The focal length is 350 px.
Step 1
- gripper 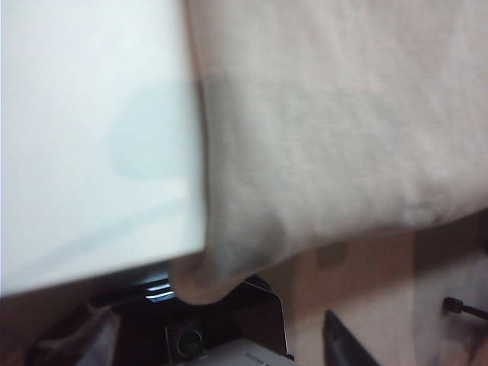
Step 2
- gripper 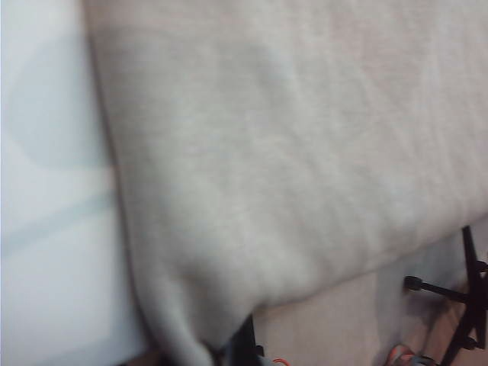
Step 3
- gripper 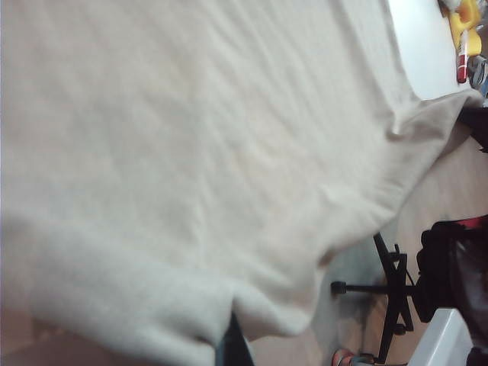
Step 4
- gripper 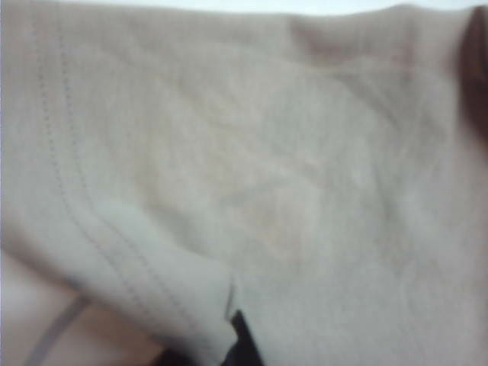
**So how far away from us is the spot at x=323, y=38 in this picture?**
123 mm.

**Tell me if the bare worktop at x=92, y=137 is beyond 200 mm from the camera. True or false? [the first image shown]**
False.

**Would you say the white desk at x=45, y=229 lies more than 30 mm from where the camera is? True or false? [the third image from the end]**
True.

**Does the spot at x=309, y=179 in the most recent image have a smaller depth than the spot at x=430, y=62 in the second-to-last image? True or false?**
True.

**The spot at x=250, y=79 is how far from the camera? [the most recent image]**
117 mm.

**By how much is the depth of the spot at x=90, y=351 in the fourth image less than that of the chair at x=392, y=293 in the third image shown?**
1446 mm.

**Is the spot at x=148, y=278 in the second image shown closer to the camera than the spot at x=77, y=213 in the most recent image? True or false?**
True.

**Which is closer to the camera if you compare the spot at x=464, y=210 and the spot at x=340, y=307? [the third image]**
The spot at x=340, y=307.

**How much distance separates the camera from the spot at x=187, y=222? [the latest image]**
115 mm.

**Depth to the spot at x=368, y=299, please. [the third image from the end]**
1222 mm.

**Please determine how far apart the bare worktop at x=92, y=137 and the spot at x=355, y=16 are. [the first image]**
103 mm.

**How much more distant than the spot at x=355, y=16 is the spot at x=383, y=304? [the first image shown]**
979 mm.

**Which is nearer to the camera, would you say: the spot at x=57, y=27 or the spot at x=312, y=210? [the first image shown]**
The spot at x=57, y=27.

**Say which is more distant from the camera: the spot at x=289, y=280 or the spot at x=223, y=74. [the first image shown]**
The spot at x=289, y=280.

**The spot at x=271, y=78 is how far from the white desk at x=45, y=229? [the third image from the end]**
68 mm.

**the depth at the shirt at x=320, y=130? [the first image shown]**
118 mm.

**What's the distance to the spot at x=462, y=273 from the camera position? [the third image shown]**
1339 mm.

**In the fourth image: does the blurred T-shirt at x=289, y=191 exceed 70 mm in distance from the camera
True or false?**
True.

